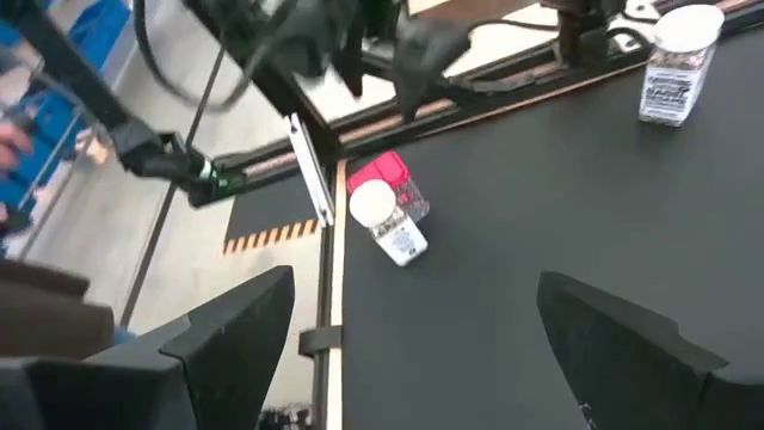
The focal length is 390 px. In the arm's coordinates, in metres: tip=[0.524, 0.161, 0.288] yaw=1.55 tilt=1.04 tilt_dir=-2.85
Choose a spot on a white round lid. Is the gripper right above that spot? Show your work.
White round lid: at (688, 28)
Going straight down, the gripper lands at: (555, 414)
Error right in the image: about 0.185 m
Error up in the image: about 0.276 m
Image right, in the arm's axes = (cos(yaw), sin(yaw)) = (cos(1.55), sin(1.55)) = (0.021, 1.000)
Image up, in the arm's axes = (-sin(yaw), cos(yaw)) = (-1.000, 0.021)
Move = error right * image right + error up * image up = 0.185 * (0.021, 1.000) + 0.276 * (-1.000, 0.021) = (-0.272, 0.191) m
New position = tip + move = (0.524, 0.161) + (-0.272, 0.191) = (0.252, 0.352) m
Distance to move = sqrt((-0.272)^2 + 0.191^2) = 0.332 m
Lined up (within 0.02 m)? 0.332 >= 0.02, so no
